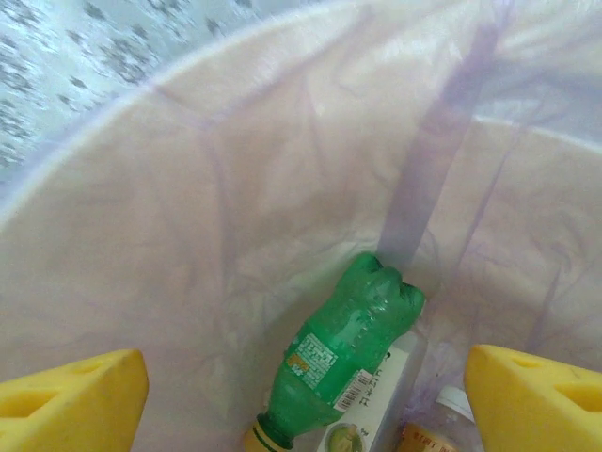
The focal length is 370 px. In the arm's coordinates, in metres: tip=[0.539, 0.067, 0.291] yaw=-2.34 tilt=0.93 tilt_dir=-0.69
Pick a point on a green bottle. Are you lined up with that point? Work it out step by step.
Green bottle: pixel (333, 357)
Going straight down, the gripper lands at: (334, 397)
Gap right in the image ≈ 0.000 m
Gap up in the image ≈ 0.024 m
Image right, in the arm's axes = (cos(yaw), sin(yaw)) = (cos(-2.34), sin(-2.34)) = (-0.696, -0.718)
Image up, in the arm's axes = (-sin(yaw), cos(yaw)) = (0.718, -0.696)
Move = gap right × image right + gap up × image up = 0.000 × (-0.696, -0.718) + 0.024 × (0.718, -0.696) = (0.017, -0.017) m
Goal = tip + move = (0.539, 0.067) + (0.017, -0.017) = (0.556, 0.050) m
Length of the move = √(0.017² + (-0.017)²) = 0.024 m
Lined up (within 0.02 m)? 0.024 ≥ 0.02, so no
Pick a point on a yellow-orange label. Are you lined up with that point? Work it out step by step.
Yellow-orange label: pixel (412, 437)
Going straight down, the gripper lands at: (334, 397)
Gap right in the image ≈ 0.056 m
Gap up in the image ≈ -0.026 m
Image right, in the arm's axes = (cos(yaw), sin(yaw)) = (cos(-2.34), sin(-2.34)) = (-0.696, -0.718)
Image up, in the arm's axes = (-sin(yaw), cos(yaw)) = (0.718, -0.696)
Move = gap right × image right + gap up × image up = 0.056 × (-0.696, -0.718) + (-0.026) × (0.718, -0.696) = (-0.058, -0.022) m
Goal = tip + move = (0.539, 0.067) + (-0.058, -0.022) = (0.481, 0.045) m
Length of the move = √((-0.058)² + (-0.022)²) = 0.062 m
Lined up (within 0.02 m)? 0.062 ≥ 0.02, so no
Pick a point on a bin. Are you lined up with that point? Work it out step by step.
Bin: pixel (420, 132)
Going straight down, the gripper lands at: (334, 397)
Gap right in the image ≈ 0.047 m
Gap up in the image ≈ 0.093 m
Image right, in the arm's axes = (cos(yaw), sin(yaw)) = (cos(-2.34), sin(-2.34)) = (-0.696, -0.718)
Image up, in the arm's axes = (-sin(yaw), cos(yaw)) = (0.718, -0.696)
Move = gap right × image right + gap up × image up = 0.047 × (-0.696, -0.718) + 0.093 × (0.718, -0.696) = (0.034, -0.098) m
Goal = tip + move = (0.539, 0.067) + (0.034, -0.098) = (0.573, -0.031) m
Length of the move = √(0.034² + (-0.098)²) = 0.104 m
Lined up (within 0.02 m)? 0.104 ≥ 0.02, so no
